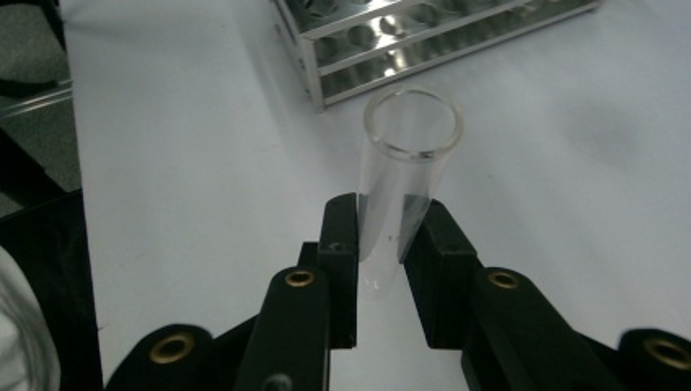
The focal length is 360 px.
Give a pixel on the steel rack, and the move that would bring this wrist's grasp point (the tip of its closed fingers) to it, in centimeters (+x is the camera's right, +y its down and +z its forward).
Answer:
[391, 49], offset (2.2, -10.1, 11.8)

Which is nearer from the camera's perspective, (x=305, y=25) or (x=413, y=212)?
(x=413, y=212)

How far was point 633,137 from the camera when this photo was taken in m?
0.237

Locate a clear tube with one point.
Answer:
[404, 175]

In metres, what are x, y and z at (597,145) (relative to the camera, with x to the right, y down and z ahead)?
(0.169, -0.033, 0.236)

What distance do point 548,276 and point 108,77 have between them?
0.350m

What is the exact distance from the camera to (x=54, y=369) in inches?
11.56

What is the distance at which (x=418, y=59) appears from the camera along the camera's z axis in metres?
0.255

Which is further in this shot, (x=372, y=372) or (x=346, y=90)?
(x=346, y=90)

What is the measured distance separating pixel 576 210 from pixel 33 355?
415 mm

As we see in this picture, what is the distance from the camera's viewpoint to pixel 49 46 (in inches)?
48.82

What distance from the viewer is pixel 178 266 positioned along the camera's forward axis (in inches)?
8.64

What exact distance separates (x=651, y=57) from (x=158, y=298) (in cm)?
38.1

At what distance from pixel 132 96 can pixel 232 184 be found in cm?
11.9

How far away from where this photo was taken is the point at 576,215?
0.714 ft

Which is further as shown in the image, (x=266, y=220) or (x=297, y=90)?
(x=297, y=90)

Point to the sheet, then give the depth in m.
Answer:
(202, 163), 0.248 m

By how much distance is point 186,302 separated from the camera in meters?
0.210

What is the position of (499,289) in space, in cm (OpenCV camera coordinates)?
(2.9, 1.8, 6.6)

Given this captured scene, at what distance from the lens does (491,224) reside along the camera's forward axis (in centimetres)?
21.8
